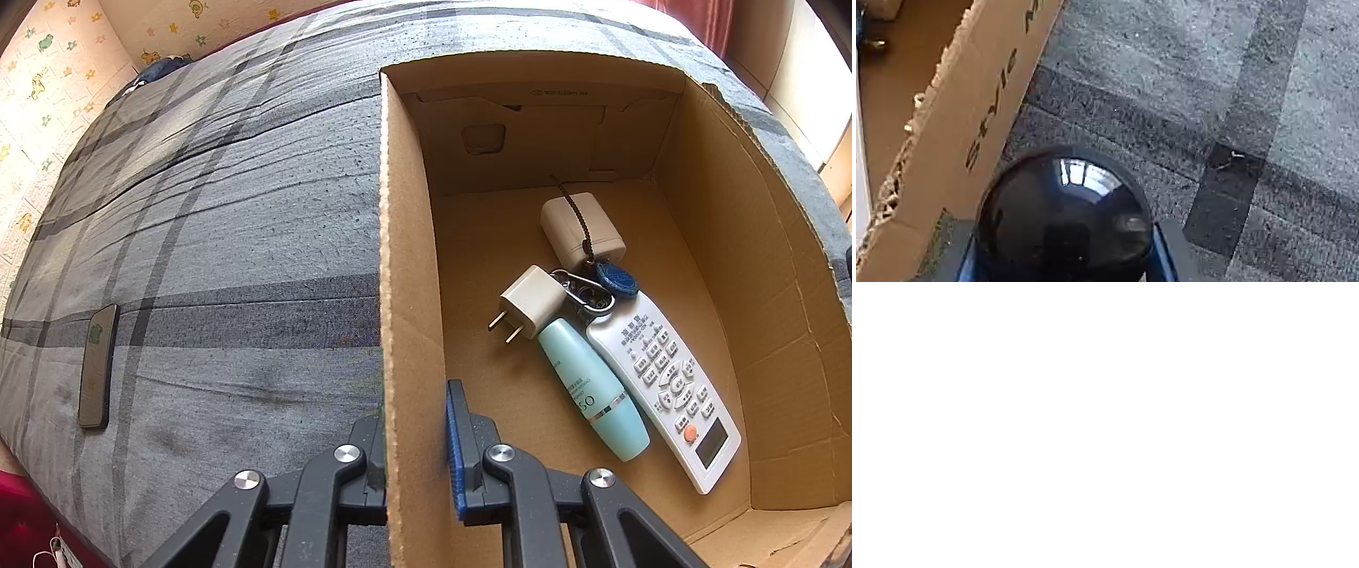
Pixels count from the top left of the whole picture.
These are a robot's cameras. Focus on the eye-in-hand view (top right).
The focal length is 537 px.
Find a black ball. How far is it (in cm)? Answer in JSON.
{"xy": [1064, 234], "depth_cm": 10.1}
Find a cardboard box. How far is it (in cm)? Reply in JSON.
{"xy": [992, 35], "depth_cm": 17.6}
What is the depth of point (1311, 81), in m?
0.277
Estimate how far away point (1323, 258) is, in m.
0.243
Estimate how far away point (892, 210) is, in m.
0.141
